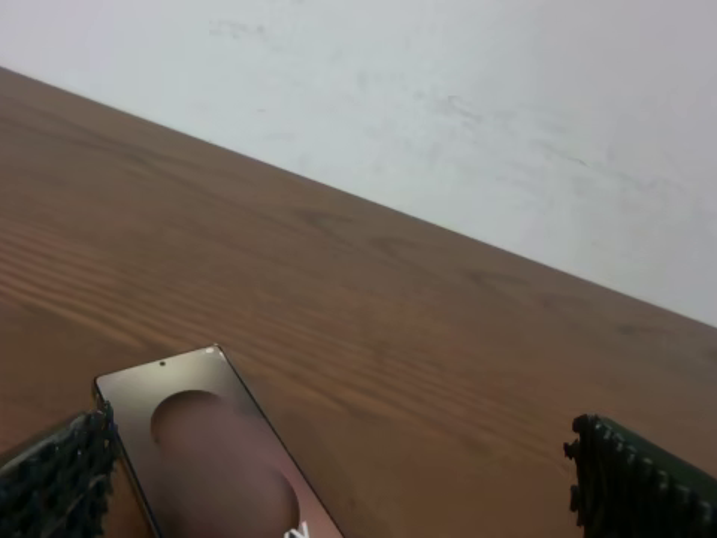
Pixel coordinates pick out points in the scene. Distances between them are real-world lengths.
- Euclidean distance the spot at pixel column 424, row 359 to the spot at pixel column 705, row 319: 53.4cm
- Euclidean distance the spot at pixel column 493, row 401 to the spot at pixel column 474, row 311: 11.9cm
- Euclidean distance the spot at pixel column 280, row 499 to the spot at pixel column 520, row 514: 15.6cm
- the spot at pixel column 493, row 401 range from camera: 38.4cm
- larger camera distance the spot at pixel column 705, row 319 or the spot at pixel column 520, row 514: The spot at pixel column 705, row 319
